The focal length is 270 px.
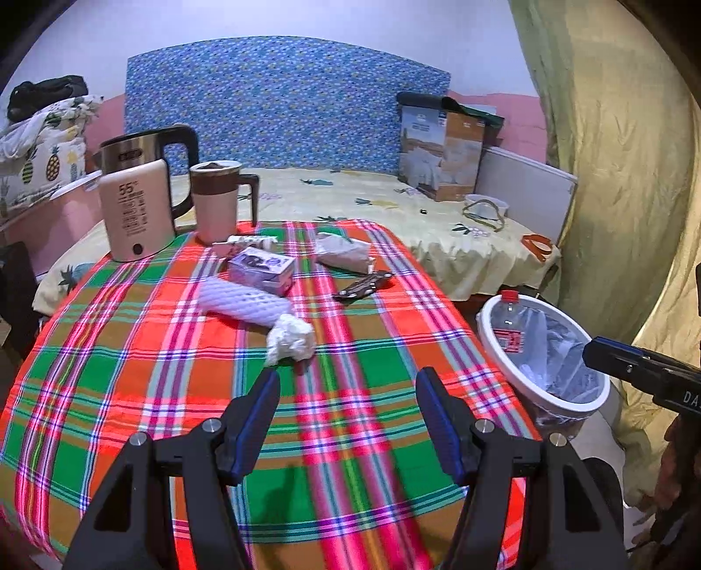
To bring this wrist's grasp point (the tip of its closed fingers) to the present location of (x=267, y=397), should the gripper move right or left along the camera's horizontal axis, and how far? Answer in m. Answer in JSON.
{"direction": "left", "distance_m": 0.030}

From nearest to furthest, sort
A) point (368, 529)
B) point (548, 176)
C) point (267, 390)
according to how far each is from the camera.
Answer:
point (267, 390)
point (368, 529)
point (548, 176)

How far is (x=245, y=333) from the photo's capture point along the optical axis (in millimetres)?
261

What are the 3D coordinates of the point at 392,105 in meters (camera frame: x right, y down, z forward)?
(0.273, -1.167, 1.281)

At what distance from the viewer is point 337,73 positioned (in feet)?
3.578

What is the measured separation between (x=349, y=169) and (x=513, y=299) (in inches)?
54.64

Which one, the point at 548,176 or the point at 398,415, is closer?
the point at 398,415

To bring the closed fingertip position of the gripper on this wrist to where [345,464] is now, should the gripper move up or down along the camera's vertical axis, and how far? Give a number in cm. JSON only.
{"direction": "down", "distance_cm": 7.9}

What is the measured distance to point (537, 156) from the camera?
95.3cm

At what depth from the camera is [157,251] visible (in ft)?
1.257

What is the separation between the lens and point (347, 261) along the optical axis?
0.372 meters

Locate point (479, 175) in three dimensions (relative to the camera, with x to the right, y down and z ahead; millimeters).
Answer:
(781, -749, 1328)

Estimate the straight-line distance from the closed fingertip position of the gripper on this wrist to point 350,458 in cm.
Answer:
8.7

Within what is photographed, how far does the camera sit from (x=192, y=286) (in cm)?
31.4

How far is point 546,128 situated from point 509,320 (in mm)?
1238

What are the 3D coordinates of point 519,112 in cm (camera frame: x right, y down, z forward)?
(93.9, -102.9, 96.0)

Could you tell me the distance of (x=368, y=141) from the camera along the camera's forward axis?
139.5 cm

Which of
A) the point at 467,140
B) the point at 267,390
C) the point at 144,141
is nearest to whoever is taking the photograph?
the point at 267,390

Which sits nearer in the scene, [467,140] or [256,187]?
[256,187]

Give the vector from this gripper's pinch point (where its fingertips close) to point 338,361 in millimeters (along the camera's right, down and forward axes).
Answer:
(-8, 20, 117)

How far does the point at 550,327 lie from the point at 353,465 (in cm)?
42.4

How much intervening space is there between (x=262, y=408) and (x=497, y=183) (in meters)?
1.575

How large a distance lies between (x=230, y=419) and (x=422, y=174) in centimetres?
151.0

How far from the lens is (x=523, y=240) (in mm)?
882

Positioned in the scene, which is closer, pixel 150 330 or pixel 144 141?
pixel 150 330

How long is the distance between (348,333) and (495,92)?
175.9 centimetres

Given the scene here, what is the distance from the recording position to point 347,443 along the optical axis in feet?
0.597
